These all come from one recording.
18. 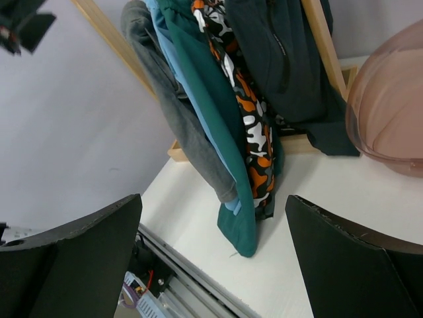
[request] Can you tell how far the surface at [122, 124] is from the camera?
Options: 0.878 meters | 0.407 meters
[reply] 0.878 meters
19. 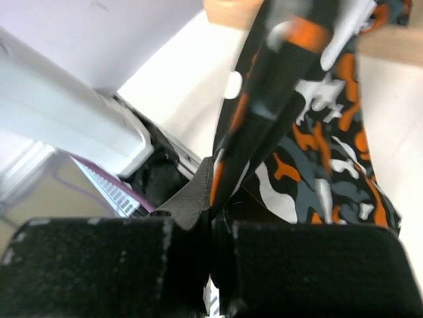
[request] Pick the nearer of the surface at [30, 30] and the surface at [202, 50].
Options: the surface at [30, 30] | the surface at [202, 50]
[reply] the surface at [30, 30]
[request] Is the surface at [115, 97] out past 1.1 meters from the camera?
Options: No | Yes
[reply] No
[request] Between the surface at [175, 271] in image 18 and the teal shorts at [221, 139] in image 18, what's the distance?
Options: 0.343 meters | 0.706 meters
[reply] 0.343 meters
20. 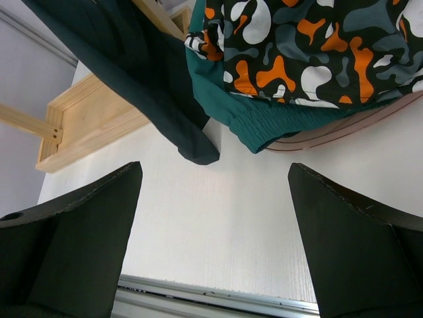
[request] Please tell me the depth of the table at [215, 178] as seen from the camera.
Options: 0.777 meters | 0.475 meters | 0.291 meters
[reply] 0.475 meters
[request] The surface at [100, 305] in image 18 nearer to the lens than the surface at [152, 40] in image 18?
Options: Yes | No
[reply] Yes
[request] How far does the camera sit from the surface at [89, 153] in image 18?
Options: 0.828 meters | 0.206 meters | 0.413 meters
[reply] 0.828 meters
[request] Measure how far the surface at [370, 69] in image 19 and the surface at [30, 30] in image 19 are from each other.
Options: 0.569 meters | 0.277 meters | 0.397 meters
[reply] 0.569 meters
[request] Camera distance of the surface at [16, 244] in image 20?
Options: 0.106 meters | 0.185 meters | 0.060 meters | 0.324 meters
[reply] 0.060 meters
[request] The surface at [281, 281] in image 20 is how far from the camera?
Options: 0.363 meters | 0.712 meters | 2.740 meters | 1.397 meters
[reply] 0.363 meters
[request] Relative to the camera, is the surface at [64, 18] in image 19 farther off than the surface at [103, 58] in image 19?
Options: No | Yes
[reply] No
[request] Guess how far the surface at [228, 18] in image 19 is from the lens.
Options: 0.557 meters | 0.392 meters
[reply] 0.557 meters
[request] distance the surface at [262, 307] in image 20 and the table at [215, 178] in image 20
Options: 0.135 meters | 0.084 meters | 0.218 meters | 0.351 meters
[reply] 0.218 meters
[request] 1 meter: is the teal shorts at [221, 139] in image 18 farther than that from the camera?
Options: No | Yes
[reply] No
